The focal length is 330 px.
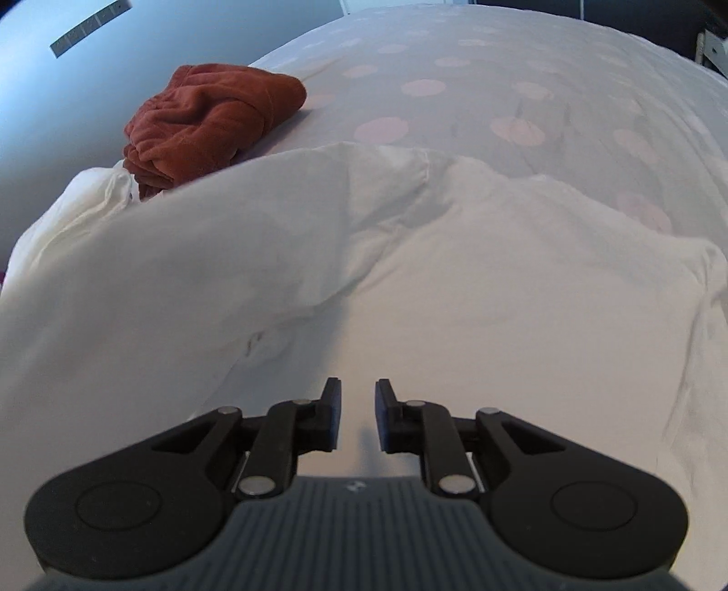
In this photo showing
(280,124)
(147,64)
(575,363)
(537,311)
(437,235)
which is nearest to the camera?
(575,363)

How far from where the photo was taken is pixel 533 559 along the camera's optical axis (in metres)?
0.035

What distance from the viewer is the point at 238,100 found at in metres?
0.370

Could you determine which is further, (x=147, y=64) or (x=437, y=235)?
(x=147, y=64)

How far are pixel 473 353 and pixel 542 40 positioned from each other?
82.0cm

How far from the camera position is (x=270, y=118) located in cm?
40.3

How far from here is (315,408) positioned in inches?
3.91

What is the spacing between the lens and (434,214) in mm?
291

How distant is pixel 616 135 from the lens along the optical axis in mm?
307

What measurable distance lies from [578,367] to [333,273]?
0.641 ft

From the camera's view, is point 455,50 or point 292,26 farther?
point 292,26

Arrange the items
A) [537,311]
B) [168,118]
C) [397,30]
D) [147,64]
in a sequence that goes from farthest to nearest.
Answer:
[147,64], [397,30], [168,118], [537,311]

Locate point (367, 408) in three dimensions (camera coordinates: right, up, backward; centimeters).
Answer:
(0.6, -6.6, -21.4)

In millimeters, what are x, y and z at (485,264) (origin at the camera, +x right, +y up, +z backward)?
(99, 33, -252)

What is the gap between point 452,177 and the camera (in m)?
0.309

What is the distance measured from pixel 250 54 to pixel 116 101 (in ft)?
2.764

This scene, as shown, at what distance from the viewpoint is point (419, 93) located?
443 millimetres

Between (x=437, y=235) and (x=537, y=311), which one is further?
(x=437, y=235)

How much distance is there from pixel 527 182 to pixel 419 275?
15.5 centimetres

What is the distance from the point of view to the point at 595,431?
165mm

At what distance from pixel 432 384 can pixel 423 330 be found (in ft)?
0.131

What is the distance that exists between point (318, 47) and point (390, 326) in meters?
0.950

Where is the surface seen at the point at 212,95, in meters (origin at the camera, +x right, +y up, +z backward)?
(-0.195, 0.282, -0.364)
